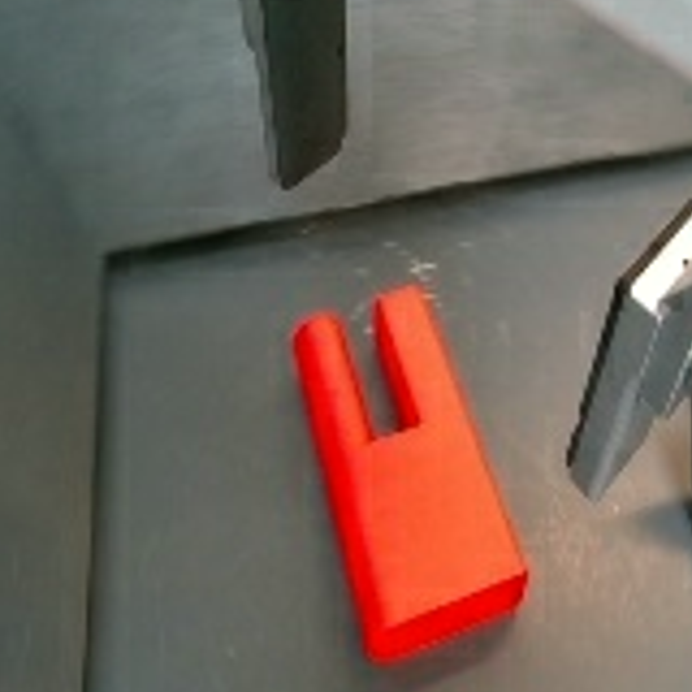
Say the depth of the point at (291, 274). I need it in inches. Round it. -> 12 inches
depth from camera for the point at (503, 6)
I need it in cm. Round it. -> 31 centimeters
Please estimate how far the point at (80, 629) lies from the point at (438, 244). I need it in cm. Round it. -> 19 centimeters
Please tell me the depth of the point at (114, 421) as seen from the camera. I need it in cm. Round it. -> 26 centimeters
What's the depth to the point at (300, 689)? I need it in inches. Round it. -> 8 inches
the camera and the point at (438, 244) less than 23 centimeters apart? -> no
